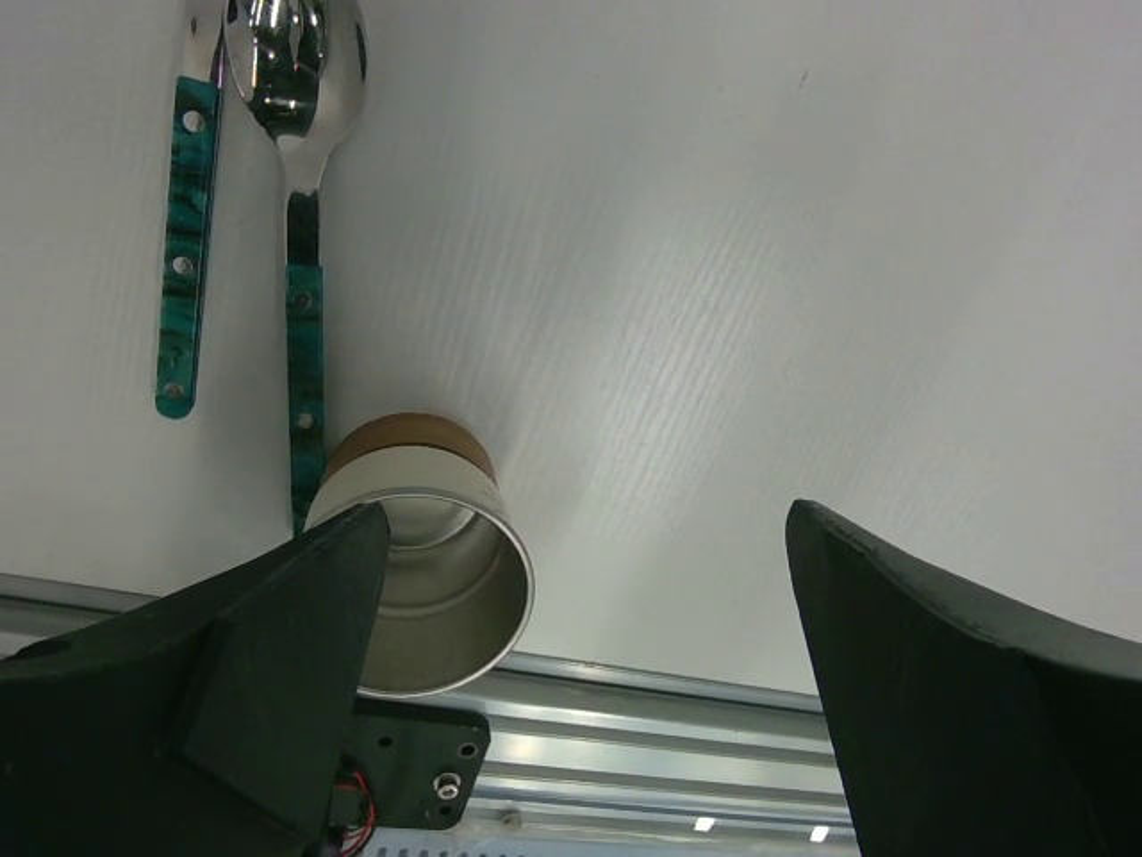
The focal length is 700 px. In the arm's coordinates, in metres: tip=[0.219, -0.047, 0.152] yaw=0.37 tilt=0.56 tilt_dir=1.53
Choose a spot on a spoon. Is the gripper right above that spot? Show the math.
Spoon: pixel (295, 52)
Spot straight below the gripper: (503, 358)
Offset right in the image ≈ -0.059 m
Offset up in the image ≈ 0.104 m
Image right, in the arm's axes = (cos(yaw), sin(yaw)) = (cos(0.37), sin(0.37)) = (0.932, 0.362)
Image up, in the arm's axes = (-sin(yaw), cos(yaw)) = (-0.362, 0.932)
Move = offset right × image right + offset up × image up = -0.059 × (0.932, 0.362) + 0.104 × (-0.362, 0.932) = (-0.093, 0.076) m
Goal = tip + move = (0.219, -0.047) + (-0.093, 0.076) = (0.126, 0.029) m
Distance to move = √((-0.093)² + 0.076²) = 0.120 m
Lined up (within 0.02 m)? 0.120 ≥ 0.02, so no
